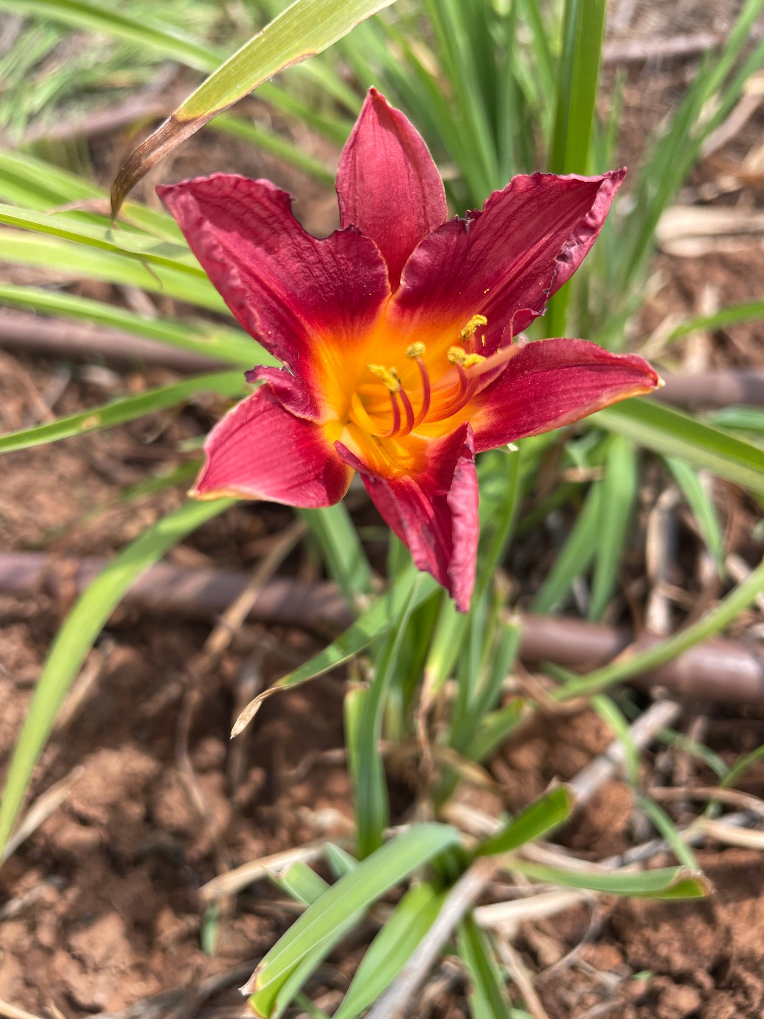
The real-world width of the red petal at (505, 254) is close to 2.3cm.
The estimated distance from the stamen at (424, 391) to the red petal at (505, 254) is 3.2cm.
